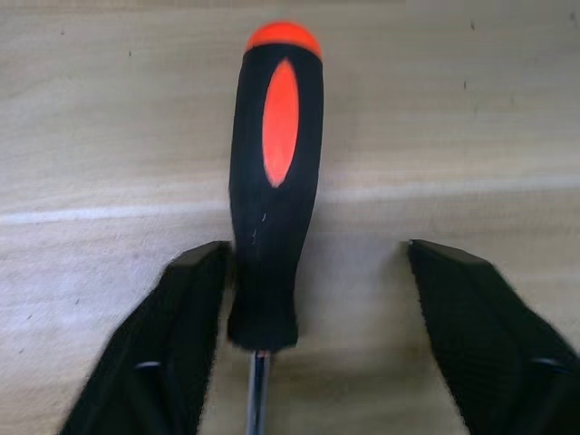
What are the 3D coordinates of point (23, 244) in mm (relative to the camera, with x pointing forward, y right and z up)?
(103, -78, -7)

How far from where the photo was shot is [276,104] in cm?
8.9

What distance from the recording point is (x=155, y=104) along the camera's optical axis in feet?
0.364

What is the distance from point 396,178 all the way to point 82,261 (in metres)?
0.097

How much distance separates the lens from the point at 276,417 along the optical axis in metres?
0.097

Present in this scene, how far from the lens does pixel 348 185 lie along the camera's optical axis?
4.29 inches

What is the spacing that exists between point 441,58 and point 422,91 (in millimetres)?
14

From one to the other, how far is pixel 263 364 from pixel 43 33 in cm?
12.5

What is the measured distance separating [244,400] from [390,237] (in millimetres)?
62

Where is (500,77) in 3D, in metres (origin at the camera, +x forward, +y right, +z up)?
(0.117, 0.070, 0.047)

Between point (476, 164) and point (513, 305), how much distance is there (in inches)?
2.30

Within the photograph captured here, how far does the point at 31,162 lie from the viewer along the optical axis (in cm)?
10.7

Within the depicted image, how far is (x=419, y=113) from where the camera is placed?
11.4 centimetres

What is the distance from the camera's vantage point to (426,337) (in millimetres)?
102

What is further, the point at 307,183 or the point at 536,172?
the point at 536,172

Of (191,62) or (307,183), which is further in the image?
(191,62)

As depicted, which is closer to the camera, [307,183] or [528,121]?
[307,183]

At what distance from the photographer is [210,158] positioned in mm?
109

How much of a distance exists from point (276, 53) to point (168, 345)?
7.2 centimetres

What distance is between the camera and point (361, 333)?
101mm

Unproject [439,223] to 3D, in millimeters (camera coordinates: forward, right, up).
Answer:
(108, 45, -1)
